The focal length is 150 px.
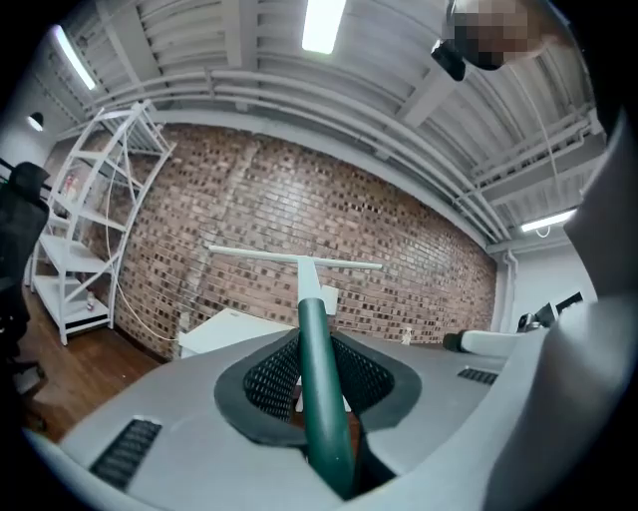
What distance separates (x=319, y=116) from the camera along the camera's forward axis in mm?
1143

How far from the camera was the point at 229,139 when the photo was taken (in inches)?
46.63

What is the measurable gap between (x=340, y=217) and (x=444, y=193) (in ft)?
4.89

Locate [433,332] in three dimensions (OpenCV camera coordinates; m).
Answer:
(1.370, 0.934, 1.405)

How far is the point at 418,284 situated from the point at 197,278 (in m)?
2.06

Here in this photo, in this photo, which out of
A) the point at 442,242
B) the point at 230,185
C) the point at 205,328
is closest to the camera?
the point at 205,328

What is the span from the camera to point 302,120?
4.537ft

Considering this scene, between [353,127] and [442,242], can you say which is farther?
[442,242]

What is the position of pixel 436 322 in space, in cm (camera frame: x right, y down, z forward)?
(141.6, 82.2, 143.1)

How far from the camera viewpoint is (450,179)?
137.8cm

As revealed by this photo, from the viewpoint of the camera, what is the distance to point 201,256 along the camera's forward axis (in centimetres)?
101.5

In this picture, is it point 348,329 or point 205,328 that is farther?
point 348,329

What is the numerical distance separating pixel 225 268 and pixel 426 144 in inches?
81.77

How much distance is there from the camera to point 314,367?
0.271ft

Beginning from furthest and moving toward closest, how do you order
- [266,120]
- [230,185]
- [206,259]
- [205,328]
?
[266,120] → [230,185] → [206,259] → [205,328]

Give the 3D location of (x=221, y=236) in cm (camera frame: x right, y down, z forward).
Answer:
(-75.7, -14.3, 107.3)

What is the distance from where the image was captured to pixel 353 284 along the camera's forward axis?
4.113 feet

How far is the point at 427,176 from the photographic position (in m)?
1.36

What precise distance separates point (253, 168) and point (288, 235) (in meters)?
0.72

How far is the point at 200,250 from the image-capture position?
3.345 feet

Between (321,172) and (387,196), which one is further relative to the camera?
(387,196)

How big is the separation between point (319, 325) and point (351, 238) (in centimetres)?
125.7

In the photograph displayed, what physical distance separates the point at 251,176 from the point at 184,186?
0.65 m
